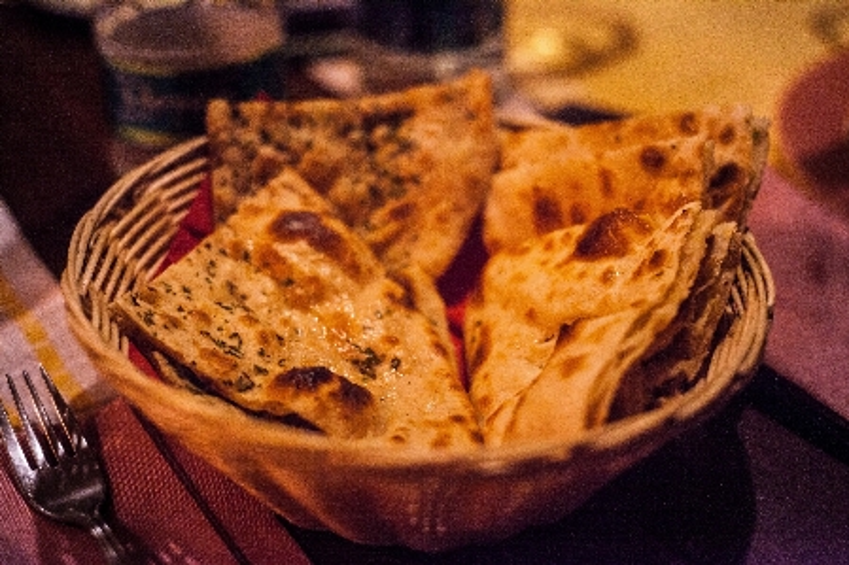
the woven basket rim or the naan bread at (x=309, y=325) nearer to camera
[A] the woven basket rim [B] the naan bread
[A]

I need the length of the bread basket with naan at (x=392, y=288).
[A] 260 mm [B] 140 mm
[A]

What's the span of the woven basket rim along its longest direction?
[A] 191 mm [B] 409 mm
[A]

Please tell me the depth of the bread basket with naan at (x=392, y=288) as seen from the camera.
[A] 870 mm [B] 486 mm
[B]

